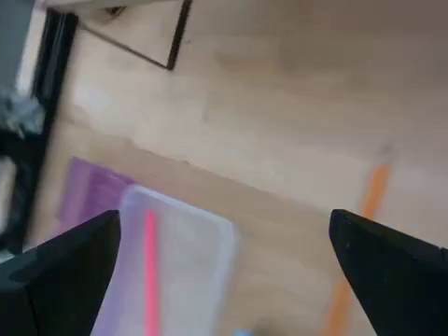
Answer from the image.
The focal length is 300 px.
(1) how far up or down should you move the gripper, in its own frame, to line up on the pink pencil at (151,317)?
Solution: Move 21.3 centimetres down.
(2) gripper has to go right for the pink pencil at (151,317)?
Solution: nope
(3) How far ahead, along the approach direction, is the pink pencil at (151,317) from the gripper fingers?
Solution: 15.7 centimetres from the fingertips.
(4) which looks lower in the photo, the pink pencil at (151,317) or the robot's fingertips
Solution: The pink pencil at (151,317) is lower in the photo.
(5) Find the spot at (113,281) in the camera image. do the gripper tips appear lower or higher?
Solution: In the camera image, the gripper tips appear higher than the spot at (113,281).
